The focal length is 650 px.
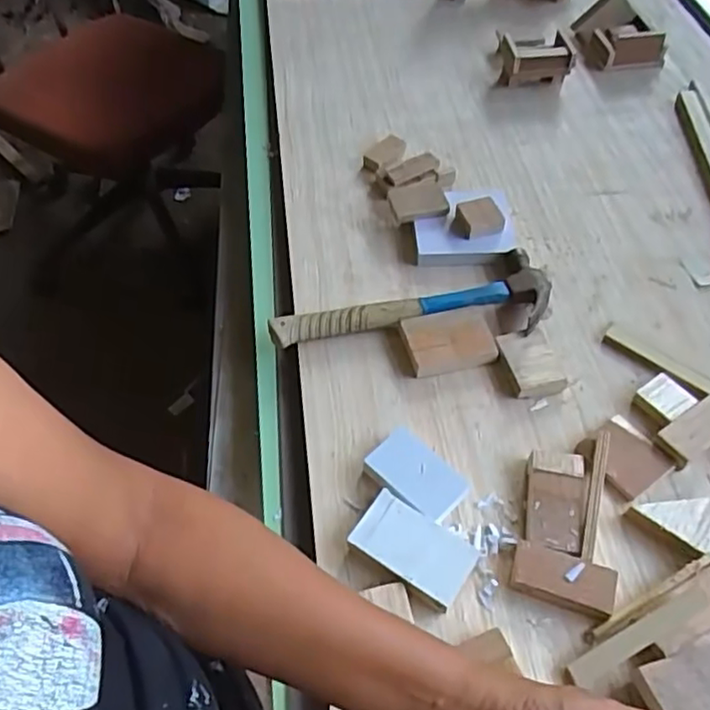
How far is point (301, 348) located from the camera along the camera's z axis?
636mm

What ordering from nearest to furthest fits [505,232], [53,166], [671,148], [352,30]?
[505,232], [671,148], [352,30], [53,166]

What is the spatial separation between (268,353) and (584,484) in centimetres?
32.3

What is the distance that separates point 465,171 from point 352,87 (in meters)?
0.224

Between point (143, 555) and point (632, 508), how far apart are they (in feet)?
1.303

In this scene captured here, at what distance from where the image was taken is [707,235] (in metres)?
0.738

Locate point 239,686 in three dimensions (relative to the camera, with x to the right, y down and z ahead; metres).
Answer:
(-0.066, 0.190, 0.373)

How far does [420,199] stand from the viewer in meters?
0.740

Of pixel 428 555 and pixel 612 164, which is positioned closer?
pixel 428 555

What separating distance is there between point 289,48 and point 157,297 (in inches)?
31.34

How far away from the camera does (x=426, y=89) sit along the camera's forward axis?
3.037 ft

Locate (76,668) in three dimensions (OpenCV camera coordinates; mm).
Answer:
(-89, 100, 208)

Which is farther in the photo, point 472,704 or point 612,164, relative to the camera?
point 612,164

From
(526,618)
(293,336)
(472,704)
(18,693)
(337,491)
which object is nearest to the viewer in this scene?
(18,693)

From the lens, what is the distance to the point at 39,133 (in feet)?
4.370

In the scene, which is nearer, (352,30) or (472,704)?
(472,704)

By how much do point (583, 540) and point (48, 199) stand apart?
170.3cm

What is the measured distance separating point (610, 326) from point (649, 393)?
87 mm

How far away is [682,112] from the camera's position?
2.895ft

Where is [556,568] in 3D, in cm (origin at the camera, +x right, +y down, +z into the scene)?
(15.5, 16.4, 50.0)

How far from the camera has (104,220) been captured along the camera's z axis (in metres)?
1.654

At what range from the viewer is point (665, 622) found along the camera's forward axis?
47.1 cm

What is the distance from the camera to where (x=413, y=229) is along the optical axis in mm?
733
